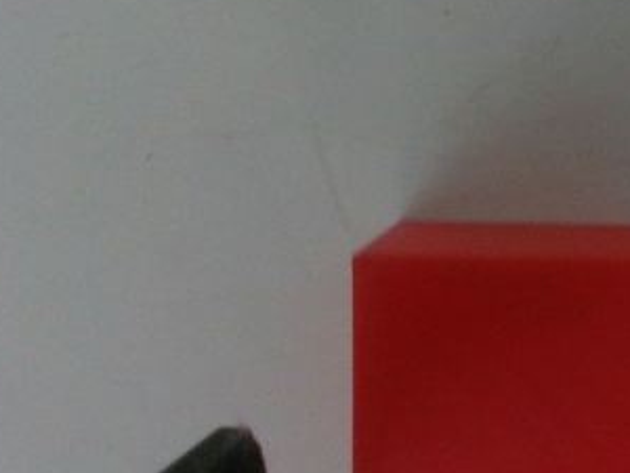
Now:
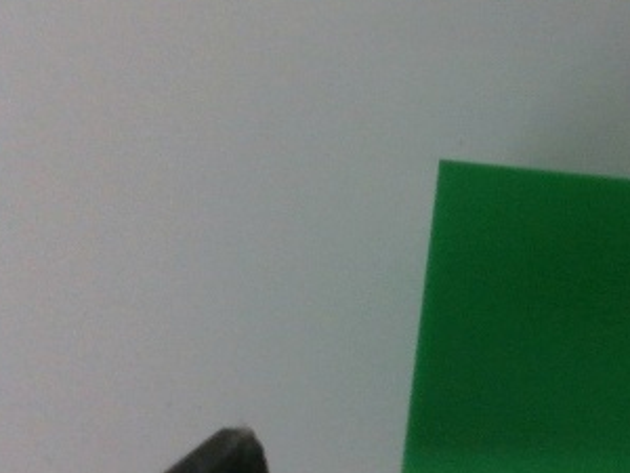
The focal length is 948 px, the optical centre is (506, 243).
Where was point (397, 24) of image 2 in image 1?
out of view
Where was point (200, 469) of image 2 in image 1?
on the gripper
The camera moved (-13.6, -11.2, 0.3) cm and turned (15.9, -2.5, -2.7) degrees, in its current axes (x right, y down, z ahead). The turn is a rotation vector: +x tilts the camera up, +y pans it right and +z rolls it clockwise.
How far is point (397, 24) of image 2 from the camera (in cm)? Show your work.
In image 1: out of view, so can't triangulate
Depth ≈ 19.1 cm
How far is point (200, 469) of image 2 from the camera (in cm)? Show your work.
In image 1: it moves with the camera, so can't triangulate
Depth ≈ 10.1 cm
